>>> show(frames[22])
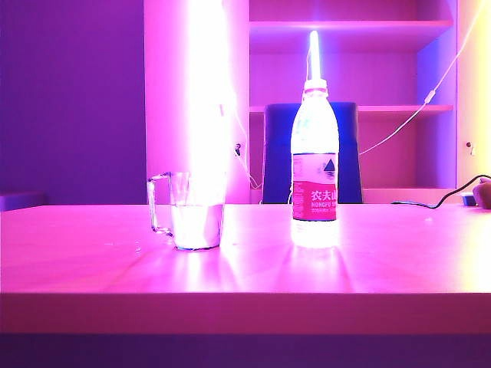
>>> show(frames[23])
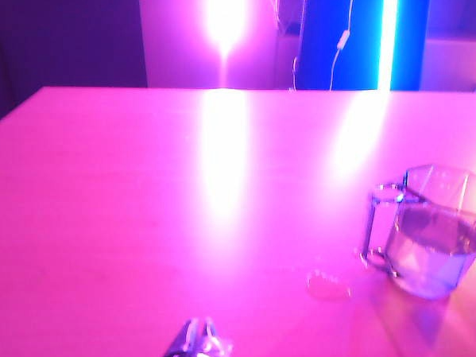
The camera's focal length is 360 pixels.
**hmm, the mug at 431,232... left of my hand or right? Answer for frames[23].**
right

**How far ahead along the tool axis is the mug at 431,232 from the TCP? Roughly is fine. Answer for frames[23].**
~18 cm

